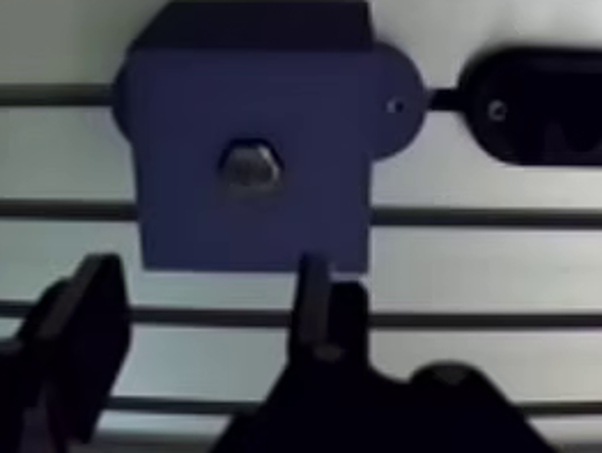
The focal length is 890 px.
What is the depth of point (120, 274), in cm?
17.3
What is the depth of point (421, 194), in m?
0.353
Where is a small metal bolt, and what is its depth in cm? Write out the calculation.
Location: (251, 173)
Edges: (219, 167), (281, 167)
Size in the image = 281 − 219 = 62 px
Actual size ≈ 1.9 cm
Distance = focal length × actual size ÷ size in the image = 890 × 1.9 ÷ 62 = 27.3 cm
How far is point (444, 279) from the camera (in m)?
0.369
